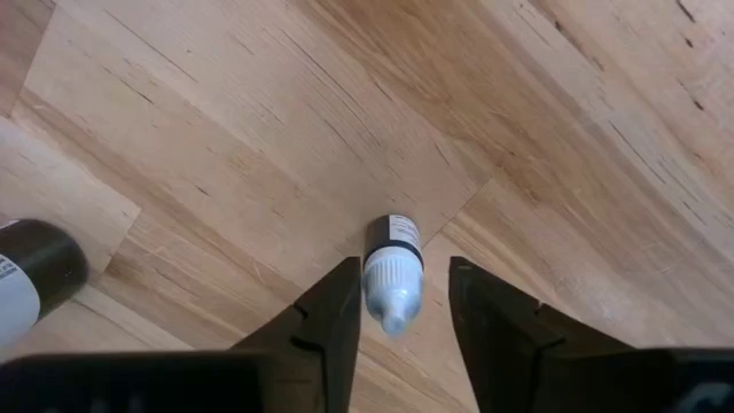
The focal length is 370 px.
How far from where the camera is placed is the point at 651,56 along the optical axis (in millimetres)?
110

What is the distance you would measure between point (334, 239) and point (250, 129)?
0.048m

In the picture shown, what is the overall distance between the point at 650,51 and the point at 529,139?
42 mm

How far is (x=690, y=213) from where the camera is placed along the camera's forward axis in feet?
0.414

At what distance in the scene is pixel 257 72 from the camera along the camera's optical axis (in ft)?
0.380

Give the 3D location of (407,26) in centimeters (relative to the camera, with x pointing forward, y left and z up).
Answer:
(11.0, -1.1, 5.4)

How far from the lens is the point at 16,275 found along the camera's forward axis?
115 millimetres

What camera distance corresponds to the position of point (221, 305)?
0.483ft

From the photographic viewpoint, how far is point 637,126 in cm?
11.7

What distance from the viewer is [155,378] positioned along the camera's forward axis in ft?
0.115

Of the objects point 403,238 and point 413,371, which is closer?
point 403,238

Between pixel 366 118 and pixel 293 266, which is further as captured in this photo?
pixel 293 266

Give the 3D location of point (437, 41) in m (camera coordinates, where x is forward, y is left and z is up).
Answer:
(0.111, -0.020, 0.050)

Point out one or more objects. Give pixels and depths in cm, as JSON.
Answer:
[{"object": "pale wooden worktop", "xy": [551, 137], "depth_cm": 11.9}, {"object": "whitish cap", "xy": [392, 275], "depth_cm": 9.9}]

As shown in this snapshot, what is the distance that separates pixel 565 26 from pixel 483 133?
0.038 meters

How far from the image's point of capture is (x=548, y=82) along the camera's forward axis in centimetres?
11.3
